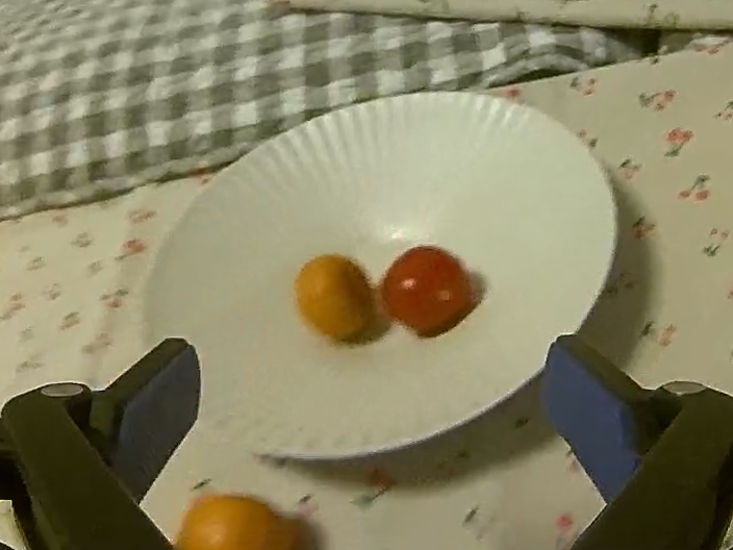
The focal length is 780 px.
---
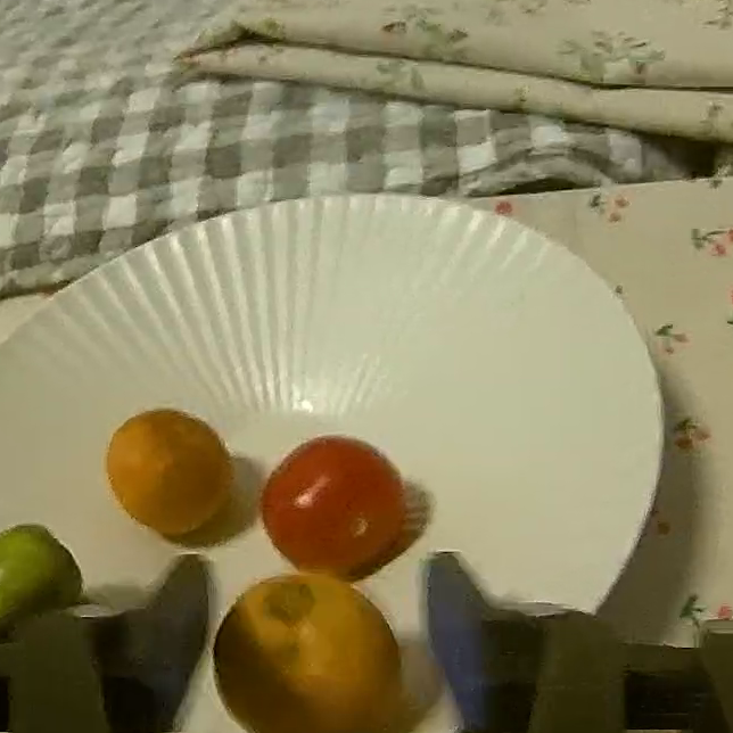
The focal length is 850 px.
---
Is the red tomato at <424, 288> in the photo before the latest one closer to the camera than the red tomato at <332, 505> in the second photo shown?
No.
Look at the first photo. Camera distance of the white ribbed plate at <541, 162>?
Approx. 35.2 centimeters.
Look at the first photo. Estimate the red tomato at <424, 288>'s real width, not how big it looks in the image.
Approx. 3.7 centimeters.
